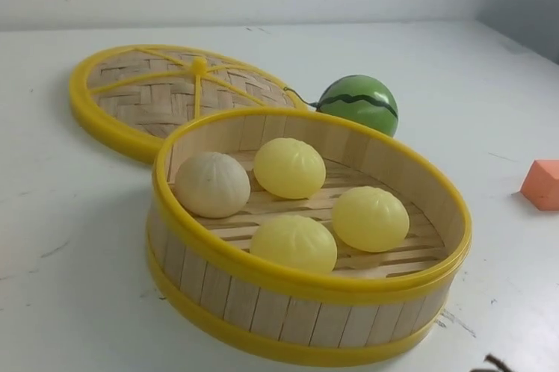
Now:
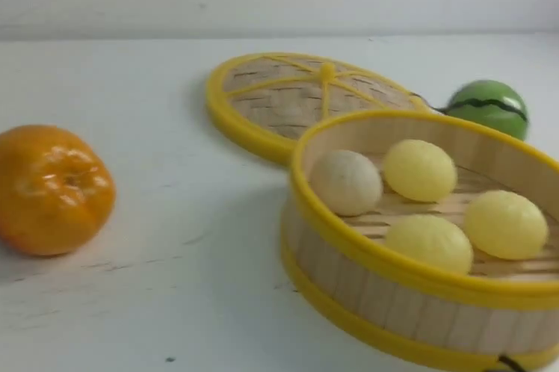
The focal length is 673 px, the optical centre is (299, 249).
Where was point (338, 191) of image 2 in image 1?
[203, 194]
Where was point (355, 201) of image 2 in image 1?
[223, 203]
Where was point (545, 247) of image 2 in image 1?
[409, 237]
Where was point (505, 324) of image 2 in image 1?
[367, 320]
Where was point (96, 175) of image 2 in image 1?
out of view
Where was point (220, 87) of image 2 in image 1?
[84, 84]
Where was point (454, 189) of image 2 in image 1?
[324, 184]
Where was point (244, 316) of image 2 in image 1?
[108, 328]
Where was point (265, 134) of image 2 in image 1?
[133, 133]
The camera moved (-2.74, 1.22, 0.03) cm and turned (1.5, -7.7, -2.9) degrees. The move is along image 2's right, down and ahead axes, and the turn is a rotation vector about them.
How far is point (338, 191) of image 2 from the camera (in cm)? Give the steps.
Match in image 1: (203, 194)
Lens distortion: small
Corrected for the turn = (203, 194) rotated by (-1.5, 7.7, 2.9) degrees = (297, 210)
Disparity in x = 297 − 338 = -41 px
Pixels from centre = 297 − 299 = -2 px
Depth = (focal length × move right − pixels from centre × move ahead) / disparity = (673 × (-2.74) − (-2) × 0.03) / (-41) = (-1844.02 − (-0.06)) / (-41) = -1843.96 / (-41) = 45.0 cm
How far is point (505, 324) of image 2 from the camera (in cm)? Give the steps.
Match in image 1: (367, 320)
Lens distortion: small
Corrected for the turn = (367, 320) rotated by (-1.5, 7.7, 2.9) degrees = (456, 345)
Disparity in x = 456 − 505 = -49 px
Pixels from centre = 456 − 299 = 157 px
Depth = (focal length × move right − pixels from centre × move ahead) / disparity = (673 × (-2.74) − 157 × 0.03) / (-49) = (-1844.02 − 4.71) / (-49) = -1848.73 / (-49) = 37.7 cm
